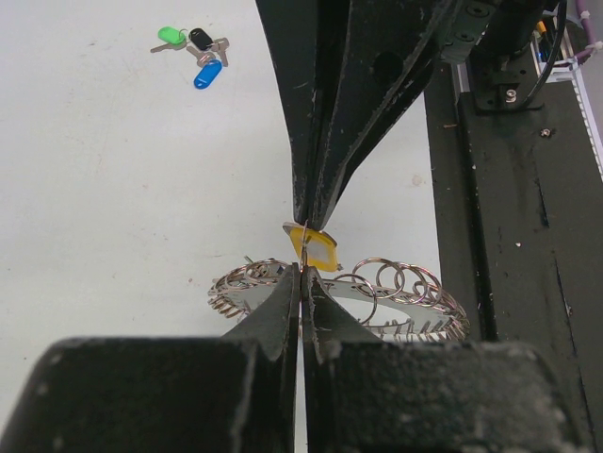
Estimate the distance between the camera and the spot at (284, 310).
~3.8 inches
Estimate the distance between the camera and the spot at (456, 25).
~4.7 inches
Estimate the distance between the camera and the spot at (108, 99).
~19.4 inches
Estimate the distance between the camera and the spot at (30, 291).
~15.6 inches
